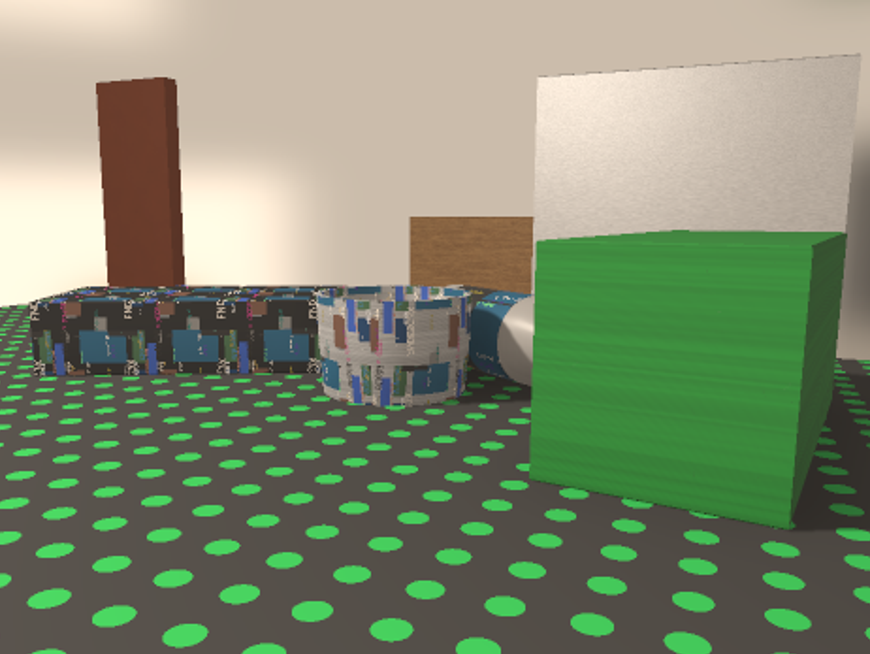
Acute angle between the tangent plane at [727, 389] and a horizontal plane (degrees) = 90
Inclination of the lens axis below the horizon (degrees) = 8
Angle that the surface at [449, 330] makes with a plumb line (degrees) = 3
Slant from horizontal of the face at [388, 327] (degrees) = 88
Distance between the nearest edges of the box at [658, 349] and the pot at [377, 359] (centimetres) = 10
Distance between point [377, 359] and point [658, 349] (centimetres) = 20
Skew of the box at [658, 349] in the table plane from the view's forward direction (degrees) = 30
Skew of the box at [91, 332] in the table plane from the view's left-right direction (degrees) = 6
